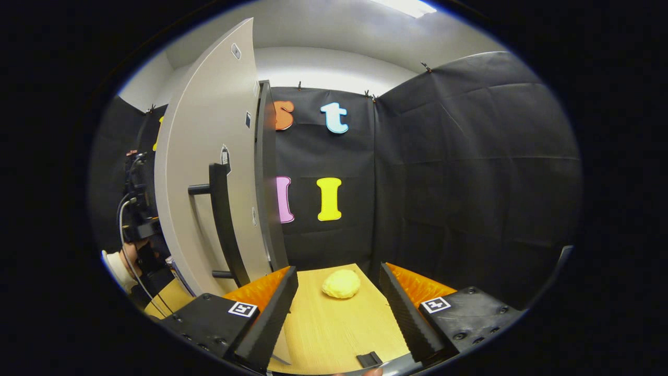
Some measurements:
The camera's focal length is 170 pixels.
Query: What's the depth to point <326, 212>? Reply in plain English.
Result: Relative to the camera, point <326, 212> sits at a depth of 97.4 cm.
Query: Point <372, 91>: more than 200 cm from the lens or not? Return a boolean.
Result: False
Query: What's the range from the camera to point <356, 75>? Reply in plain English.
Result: In this image, the depth of point <356, 75> is roughly 101.2 cm.
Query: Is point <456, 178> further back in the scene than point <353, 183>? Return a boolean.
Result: False
